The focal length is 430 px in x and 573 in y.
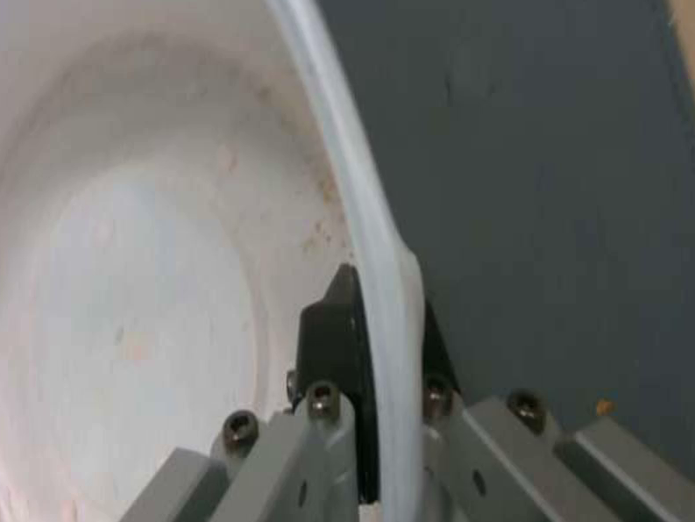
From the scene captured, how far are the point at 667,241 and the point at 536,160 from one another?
45mm

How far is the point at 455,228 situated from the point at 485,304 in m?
0.025

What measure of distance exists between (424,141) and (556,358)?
0.080 meters

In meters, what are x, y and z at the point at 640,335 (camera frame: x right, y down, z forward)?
(0.101, 0.019, 0.152)

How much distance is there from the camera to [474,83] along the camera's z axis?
0.168 m

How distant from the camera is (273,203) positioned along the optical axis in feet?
0.582

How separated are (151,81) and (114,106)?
2.1cm

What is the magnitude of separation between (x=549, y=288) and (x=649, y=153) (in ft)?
0.151

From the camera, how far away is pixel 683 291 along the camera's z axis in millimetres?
146

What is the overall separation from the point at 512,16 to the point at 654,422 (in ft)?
0.390

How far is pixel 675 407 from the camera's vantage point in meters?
0.150

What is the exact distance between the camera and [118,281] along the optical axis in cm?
18.9

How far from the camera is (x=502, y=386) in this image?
0.172 meters

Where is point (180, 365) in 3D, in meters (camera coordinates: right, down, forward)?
(-0.073, 0.034, 0.184)

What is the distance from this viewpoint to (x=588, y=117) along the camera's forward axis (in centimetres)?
15.3

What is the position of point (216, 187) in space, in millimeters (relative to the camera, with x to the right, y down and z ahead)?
(-57, -24, 183)

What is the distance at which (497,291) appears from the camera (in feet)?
0.558

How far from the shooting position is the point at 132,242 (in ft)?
0.615
